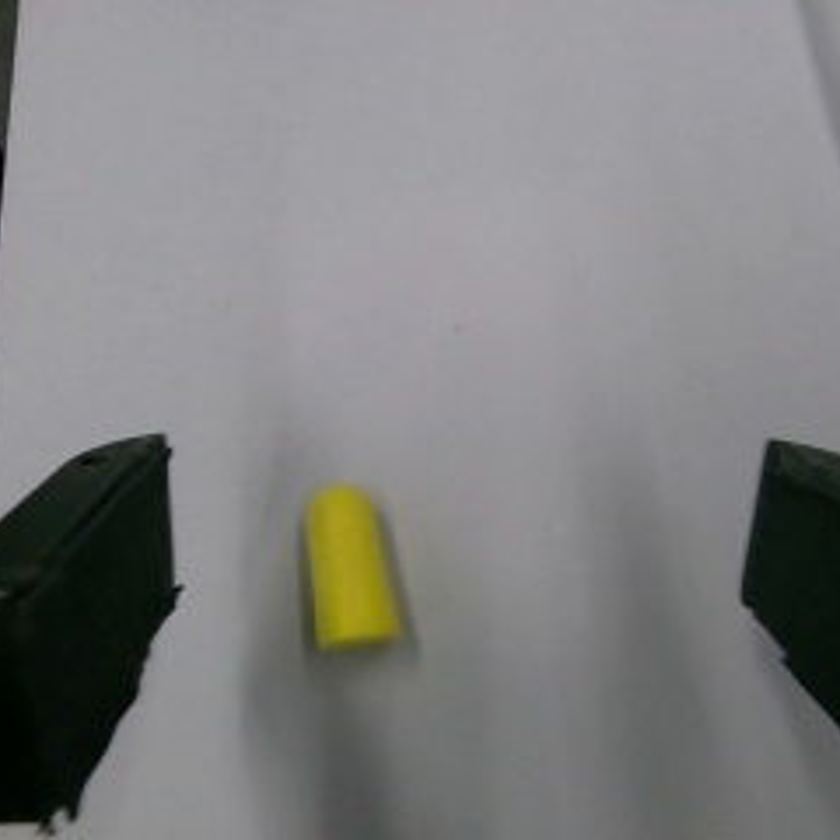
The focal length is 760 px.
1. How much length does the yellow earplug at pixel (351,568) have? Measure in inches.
I make the yellow earplug at pixel (351,568) about 0.9in.
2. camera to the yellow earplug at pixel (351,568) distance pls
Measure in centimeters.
Close to 11.4cm.
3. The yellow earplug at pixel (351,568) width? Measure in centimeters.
Probably around 1.2cm.
